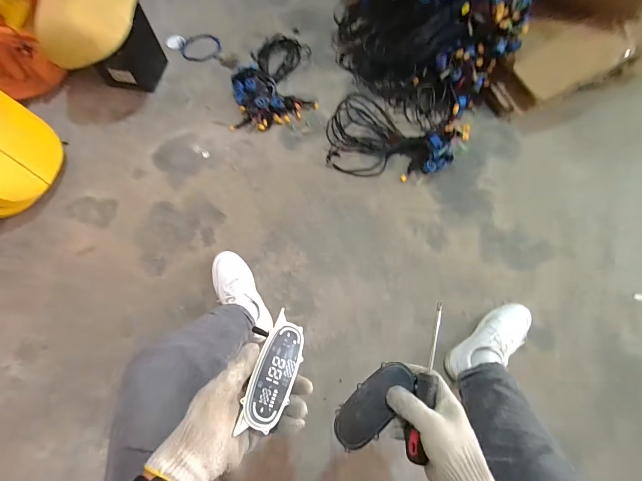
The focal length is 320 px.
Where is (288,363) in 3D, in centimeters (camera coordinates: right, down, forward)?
(-4.2, 15.6, 41.2)

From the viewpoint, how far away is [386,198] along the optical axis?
0.98 meters

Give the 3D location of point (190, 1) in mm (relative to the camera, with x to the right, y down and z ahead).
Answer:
(-533, -977, 1325)

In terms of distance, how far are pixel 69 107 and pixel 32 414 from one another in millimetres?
984

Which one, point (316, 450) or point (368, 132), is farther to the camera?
point (368, 132)

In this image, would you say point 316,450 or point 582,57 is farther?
point 582,57

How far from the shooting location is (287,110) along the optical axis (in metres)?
1.09

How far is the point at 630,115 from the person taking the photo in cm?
101.3

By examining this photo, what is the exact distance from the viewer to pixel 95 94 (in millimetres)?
1167

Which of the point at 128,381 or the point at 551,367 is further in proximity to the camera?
the point at 551,367

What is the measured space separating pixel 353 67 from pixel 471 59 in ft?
1.31

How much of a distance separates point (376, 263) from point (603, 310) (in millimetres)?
569

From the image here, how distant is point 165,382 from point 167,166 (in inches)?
33.03

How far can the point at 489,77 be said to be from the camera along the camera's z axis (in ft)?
3.32

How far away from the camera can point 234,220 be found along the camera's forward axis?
974mm

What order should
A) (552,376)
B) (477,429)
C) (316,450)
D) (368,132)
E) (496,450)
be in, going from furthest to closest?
(368,132) → (552,376) → (316,450) → (477,429) → (496,450)

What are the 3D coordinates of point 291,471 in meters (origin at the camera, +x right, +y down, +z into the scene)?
(-0.069, 0.539, 0.754)

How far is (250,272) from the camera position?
2.923 feet

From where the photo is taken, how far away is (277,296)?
90.9 centimetres

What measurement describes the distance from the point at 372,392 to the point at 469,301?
1.808 feet

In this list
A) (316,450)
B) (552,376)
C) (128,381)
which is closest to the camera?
(128,381)

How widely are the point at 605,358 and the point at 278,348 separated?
0.86 metres

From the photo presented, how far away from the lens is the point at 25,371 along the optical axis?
82.1cm
